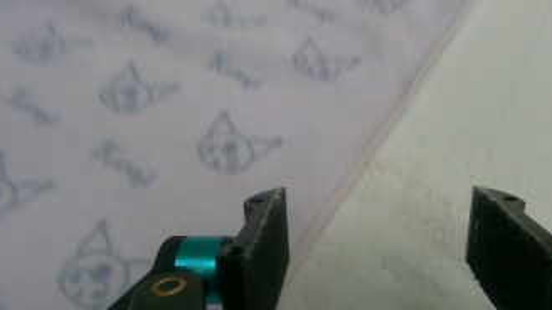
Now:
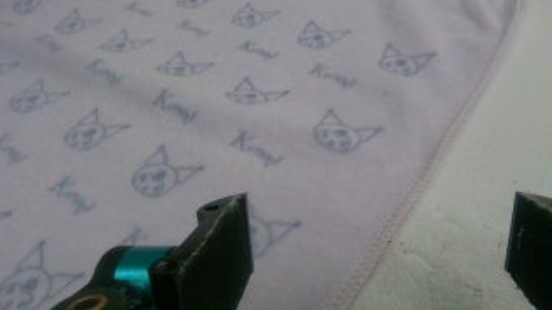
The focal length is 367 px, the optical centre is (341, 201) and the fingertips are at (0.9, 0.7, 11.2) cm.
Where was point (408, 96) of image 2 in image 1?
[384, 32]
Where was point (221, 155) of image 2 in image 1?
[196, 74]
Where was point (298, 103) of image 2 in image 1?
[277, 31]
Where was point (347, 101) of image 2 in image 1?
[325, 32]
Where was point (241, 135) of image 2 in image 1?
[218, 58]
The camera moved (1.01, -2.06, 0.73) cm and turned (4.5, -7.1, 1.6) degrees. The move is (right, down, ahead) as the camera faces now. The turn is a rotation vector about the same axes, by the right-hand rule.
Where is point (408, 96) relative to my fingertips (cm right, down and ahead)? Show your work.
Match in image 1: (384, 32)
Lens distortion: small
With the camera's turn undone = (384, 32) rotated by (-4.5, 7.1, -1.6) degrees = (425, 61)
Disparity in y = 61 − 96 = -35 px
Pixels from centre = 61 − 201 = -140 px
Depth = (focal length × move down − pixels from centre × move ahead) / disparity = (367 × (-2.06) − (-140) × 0.73) / (-35) = (-756.02 − (-102.2)) / (-35) = -653.82 / (-35) = 18.7 cm
Right of the camera = (x − centre x) × depth / focal length = (408 − 341) × 18.7 / 367 = 3.4 cm
Down from the camera = (y − centre y) × depth / focal length = (96 − 201) × 18.7 / 367 = -5.4 cm
Offset = (right, down, depth) − fingertips = (3.4, -5.4, 18.7) − (0.9, 0.7, 11.2) = (2.5, -6.1, 7.5) cm
Between the fingers? no
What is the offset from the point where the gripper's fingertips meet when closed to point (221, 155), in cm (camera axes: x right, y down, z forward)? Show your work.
Match in image 1: (196, 74)
Lens distortion: small
With the camera's turn undone = (196, 74) rotated by (-4.5, 7.1, -1.6) degrees = (246, 113)
Disparity in y = 113 − 155 = -42 px
Pixels from centre = 113 − 201 = -88 px
Depth = (focal length × move down − pixels from centre × move ahead) / disparity = (367 × (-2.06) − (-88) × 0.73) / (-42) = (-756.02 − (-64.24)) / (-42) = -691.78 / (-42) = 16.5 cm
Right of the camera = (x − centre x) × depth / focal length = (221 − 341) × 16.5 / 367 = -5.4 cm
Down from the camera = (y − centre y) × depth / focal length = (155 − 201) × 16.5 / 367 = -2.1 cm
Offset = (right, down, depth) − fingertips = (-5.4, -2.1, 16.5) − (0.9, 0.7, 11.2) = (-6.3, -2.8, 5.3) cm
Between the fingers? no
